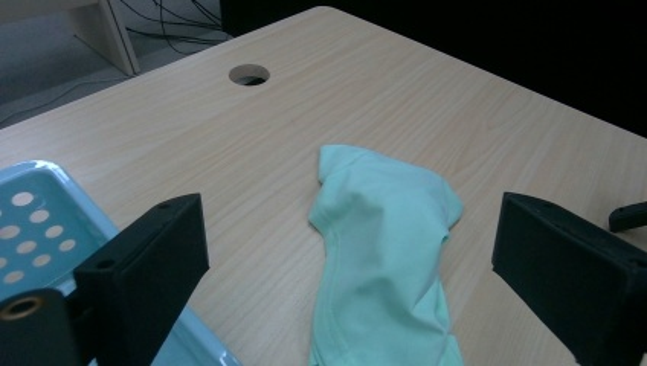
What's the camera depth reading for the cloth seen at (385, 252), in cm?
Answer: 19.3
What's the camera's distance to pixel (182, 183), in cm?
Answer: 28.5
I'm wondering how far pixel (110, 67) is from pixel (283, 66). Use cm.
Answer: 155.7
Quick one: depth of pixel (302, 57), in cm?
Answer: 44.6
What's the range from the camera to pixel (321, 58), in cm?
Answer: 44.6
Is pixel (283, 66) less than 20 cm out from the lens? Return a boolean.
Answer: False
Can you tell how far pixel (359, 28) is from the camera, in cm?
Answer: 52.0
